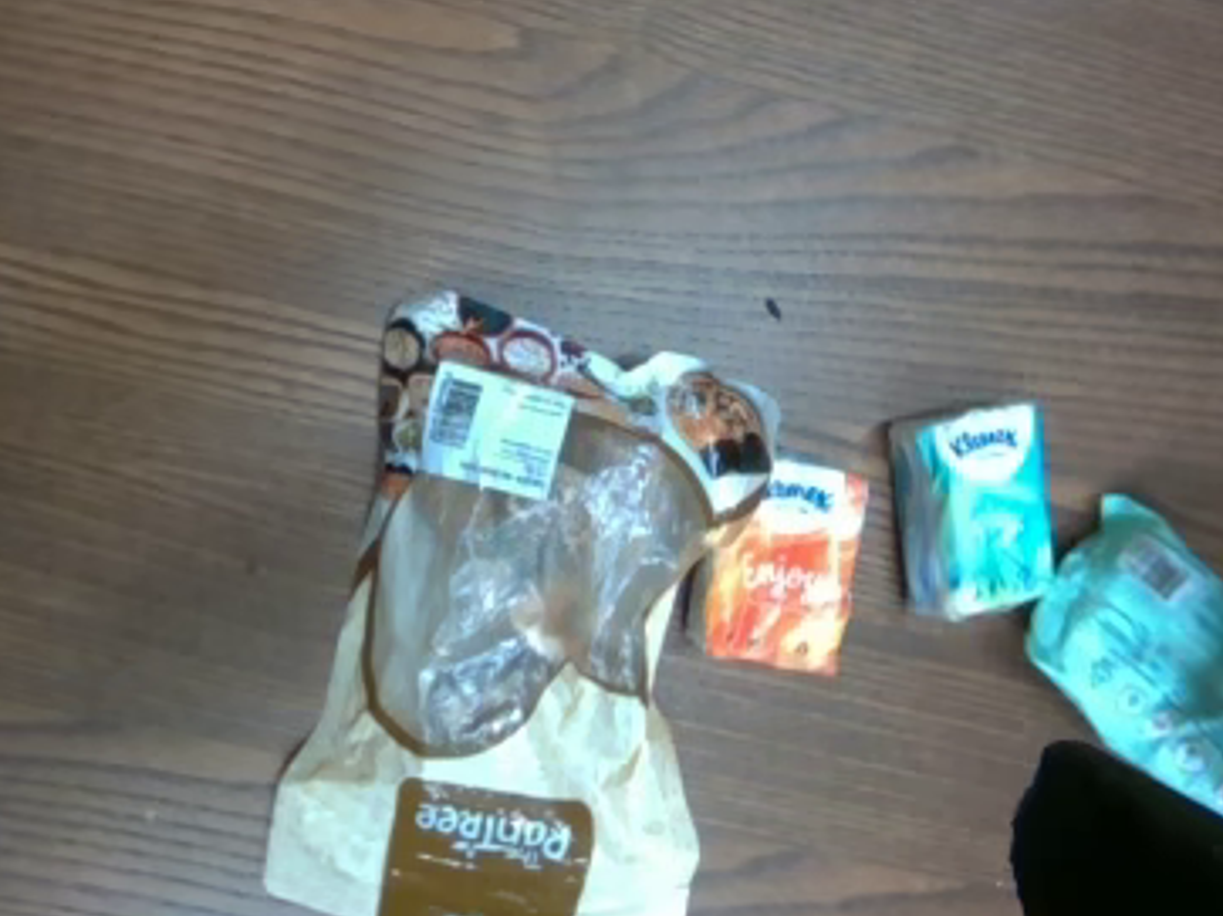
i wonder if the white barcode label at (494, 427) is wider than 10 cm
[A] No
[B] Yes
A
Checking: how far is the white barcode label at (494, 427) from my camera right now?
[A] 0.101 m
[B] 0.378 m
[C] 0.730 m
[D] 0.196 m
B
